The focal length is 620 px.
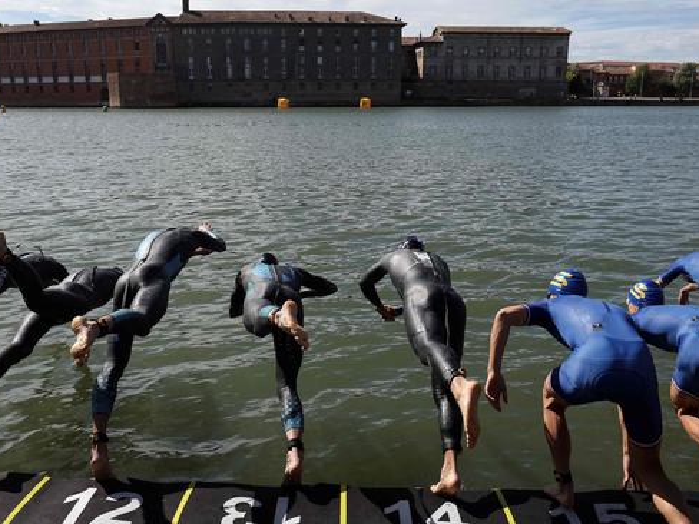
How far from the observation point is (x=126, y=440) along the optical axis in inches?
263

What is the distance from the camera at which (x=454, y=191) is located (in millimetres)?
22841

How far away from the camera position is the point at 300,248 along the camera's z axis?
14615 mm

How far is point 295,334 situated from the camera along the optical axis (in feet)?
16.6

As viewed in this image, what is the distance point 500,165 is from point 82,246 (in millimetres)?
22038

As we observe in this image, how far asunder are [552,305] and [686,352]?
1204mm

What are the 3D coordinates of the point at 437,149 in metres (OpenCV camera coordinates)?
(5.54, -7.10, 39.19)

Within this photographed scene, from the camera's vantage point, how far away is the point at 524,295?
1136 centimetres

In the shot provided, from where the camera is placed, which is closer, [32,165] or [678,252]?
[678,252]

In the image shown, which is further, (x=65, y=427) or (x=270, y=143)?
(x=270, y=143)

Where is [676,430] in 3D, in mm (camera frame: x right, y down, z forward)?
(3653, 1880, 7007)

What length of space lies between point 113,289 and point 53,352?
214cm

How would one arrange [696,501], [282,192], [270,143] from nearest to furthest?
[696,501] < [282,192] < [270,143]

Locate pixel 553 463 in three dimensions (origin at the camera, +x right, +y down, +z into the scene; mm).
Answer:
(1946, 1921, 5959)

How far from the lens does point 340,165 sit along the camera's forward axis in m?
31.0

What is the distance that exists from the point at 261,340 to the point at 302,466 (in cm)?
359

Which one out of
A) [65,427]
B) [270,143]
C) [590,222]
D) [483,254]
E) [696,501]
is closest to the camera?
[696,501]

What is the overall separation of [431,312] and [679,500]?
2.51 metres

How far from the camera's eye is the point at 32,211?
18.6 m

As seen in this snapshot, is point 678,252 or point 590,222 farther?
point 590,222

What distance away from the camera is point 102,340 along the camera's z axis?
9637mm

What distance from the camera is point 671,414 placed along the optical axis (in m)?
7.40

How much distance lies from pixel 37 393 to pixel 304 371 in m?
3.40
